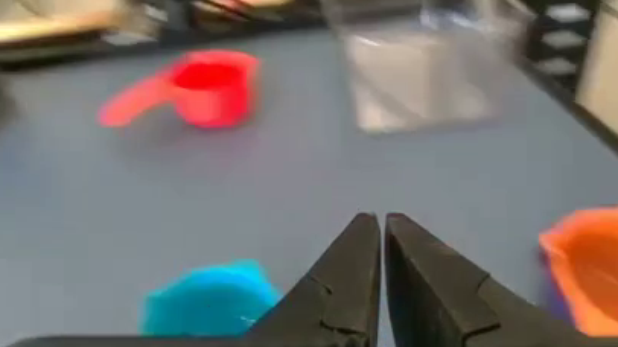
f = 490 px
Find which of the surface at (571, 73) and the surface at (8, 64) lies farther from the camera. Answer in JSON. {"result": "surface at (571, 73)"}
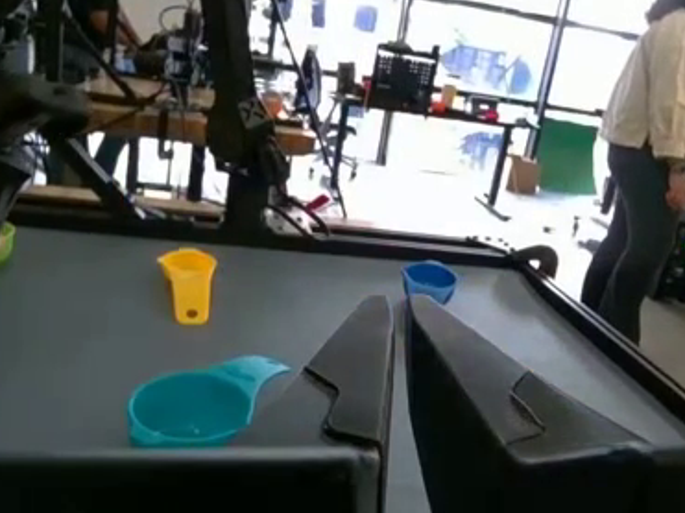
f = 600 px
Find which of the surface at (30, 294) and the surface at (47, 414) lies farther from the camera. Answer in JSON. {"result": "surface at (30, 294)"}
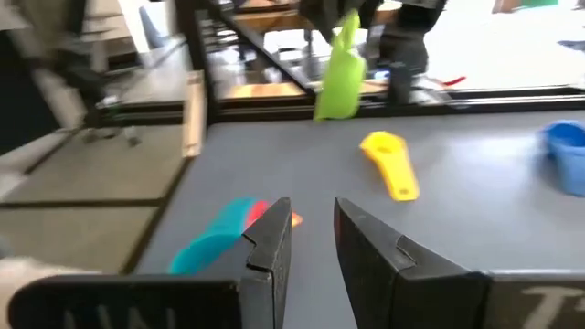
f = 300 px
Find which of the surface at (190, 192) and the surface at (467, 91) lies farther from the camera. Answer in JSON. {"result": "surface at (467, 91)"}
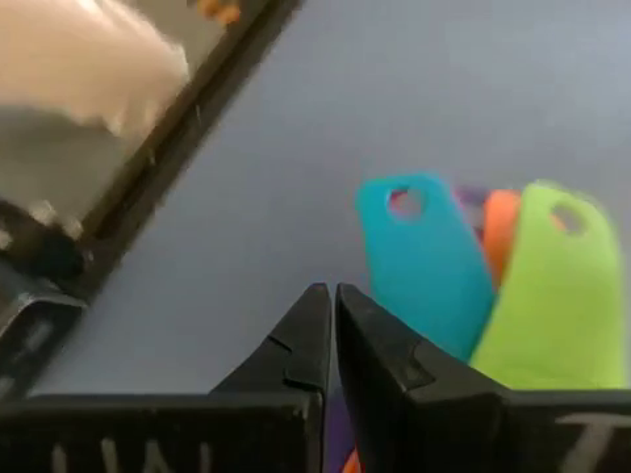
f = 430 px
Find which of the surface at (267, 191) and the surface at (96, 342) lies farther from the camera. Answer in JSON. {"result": "surface at (267, 191)"}
